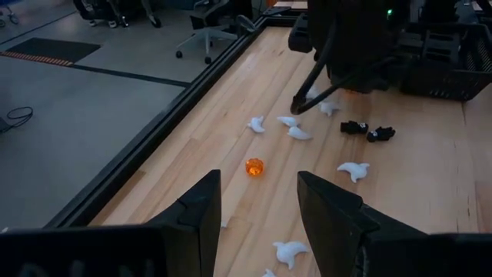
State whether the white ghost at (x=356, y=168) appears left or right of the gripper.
Right
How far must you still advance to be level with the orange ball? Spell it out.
Eighteen centimetres
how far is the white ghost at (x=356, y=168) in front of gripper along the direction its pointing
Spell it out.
Sixteen centimetres
